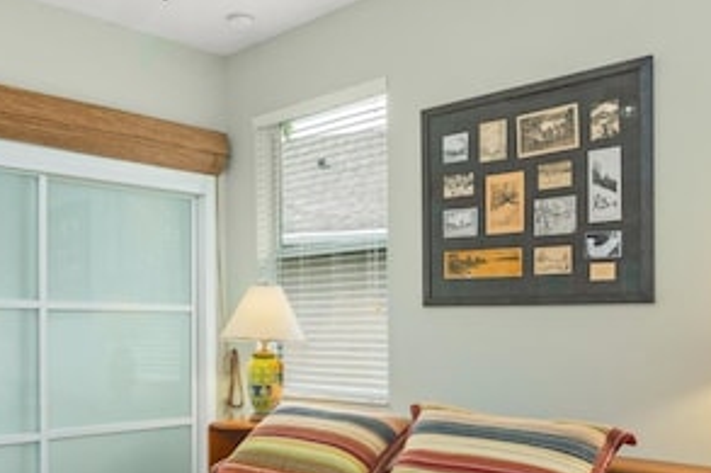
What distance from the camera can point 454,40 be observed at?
139 inches

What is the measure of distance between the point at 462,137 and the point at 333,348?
4.02ft

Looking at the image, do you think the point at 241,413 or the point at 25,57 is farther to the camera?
the point at 241,413

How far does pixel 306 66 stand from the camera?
408 centimetres

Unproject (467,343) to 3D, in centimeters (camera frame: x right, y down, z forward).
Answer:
(46, 47, 333)

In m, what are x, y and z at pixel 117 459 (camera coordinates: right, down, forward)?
(-1.26, 1.18, 3.74)

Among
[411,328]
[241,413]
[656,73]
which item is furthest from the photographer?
[241,413]

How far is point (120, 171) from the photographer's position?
3884 mm

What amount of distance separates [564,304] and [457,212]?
62cm

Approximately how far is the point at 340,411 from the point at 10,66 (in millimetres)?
2246

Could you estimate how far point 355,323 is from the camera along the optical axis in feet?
12.5

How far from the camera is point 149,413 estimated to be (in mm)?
3923

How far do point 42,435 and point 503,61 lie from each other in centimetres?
269

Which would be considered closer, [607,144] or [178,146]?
[607,144]

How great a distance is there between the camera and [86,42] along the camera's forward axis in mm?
3820

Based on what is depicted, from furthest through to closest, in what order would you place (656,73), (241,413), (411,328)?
(241,413)
(411,328)
(656,73)

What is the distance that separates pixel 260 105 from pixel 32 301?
1665 millimetres

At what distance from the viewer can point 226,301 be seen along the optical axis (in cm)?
433

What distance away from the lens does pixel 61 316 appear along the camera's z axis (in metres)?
3.59

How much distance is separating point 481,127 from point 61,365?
2256 mm

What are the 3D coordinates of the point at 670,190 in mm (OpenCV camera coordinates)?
(1077, -138, 2892)

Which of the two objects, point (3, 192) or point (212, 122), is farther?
point (212, 122)

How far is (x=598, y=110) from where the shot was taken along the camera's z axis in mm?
3076
